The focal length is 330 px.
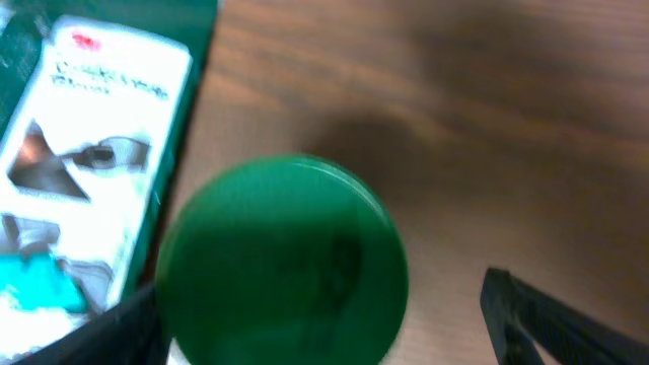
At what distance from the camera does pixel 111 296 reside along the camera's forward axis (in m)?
0.142

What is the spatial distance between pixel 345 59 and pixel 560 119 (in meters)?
0.116

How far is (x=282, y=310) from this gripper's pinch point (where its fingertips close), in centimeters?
1.7

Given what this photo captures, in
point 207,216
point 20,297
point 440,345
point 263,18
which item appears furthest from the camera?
point 263,18

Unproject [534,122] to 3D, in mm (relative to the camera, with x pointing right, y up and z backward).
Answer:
(111, 31, -169)

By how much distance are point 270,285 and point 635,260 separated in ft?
0.603

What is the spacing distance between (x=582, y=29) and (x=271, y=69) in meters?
0.168

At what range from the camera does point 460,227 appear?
0.540 ft

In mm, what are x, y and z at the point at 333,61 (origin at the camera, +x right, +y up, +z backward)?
(6, 65, -178)

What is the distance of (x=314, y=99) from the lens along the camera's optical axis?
175 mm

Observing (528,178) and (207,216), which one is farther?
(528,178)

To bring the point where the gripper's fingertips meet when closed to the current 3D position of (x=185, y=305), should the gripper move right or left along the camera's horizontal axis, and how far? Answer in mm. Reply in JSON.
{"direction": "left", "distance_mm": 32}

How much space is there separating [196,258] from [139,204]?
92mm

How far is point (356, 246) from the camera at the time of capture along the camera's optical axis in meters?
0.083

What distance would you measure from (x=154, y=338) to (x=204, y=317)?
12 millimetres

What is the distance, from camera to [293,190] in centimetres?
8.3

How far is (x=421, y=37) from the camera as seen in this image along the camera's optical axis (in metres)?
0.177

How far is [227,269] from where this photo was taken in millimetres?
80

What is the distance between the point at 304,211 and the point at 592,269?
6.34 inches

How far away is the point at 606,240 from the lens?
161mm

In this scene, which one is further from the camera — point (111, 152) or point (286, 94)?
point (286, 94)

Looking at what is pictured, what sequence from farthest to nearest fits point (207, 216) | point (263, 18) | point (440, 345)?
1. point (263, 18)
2. point (440, 345)
3. point (207, 216)

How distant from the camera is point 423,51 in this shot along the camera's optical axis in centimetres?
17.6

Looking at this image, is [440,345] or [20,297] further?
[440,345]

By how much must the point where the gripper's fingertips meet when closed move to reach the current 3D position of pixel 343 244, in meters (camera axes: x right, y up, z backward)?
(0.006, 0.019, 0.012)

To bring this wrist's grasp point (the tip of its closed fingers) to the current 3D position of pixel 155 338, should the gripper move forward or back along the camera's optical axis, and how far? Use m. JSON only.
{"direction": "back", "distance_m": 0.017}

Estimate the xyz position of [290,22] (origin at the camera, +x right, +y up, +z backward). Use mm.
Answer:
(-17, 88, -181)
